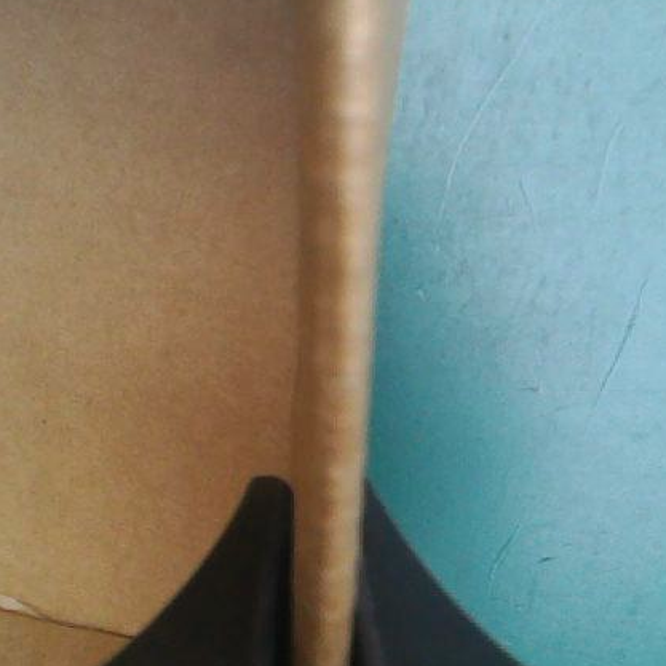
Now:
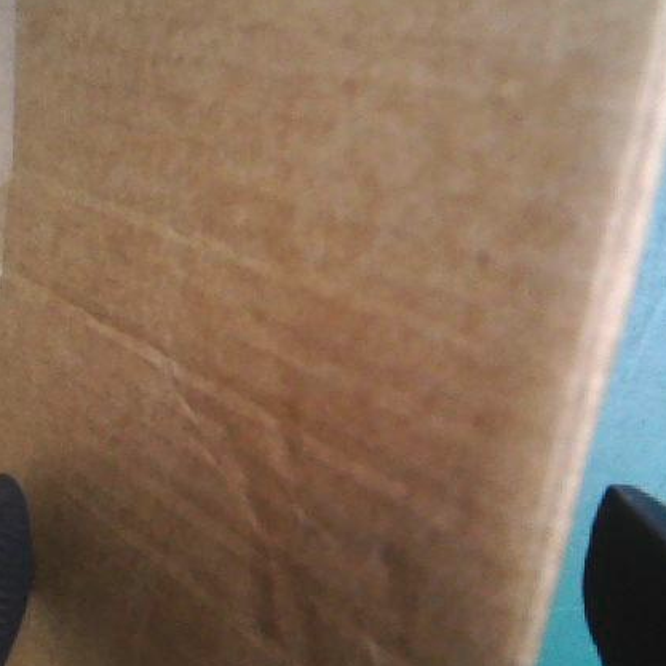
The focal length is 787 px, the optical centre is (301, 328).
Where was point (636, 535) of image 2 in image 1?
on the gripper
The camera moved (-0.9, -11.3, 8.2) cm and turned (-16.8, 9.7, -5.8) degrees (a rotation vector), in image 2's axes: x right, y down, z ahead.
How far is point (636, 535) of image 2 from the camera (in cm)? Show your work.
In image 1: it moves with the camera, so can't triangulate
Depth by eye ≈ 10.6 cm
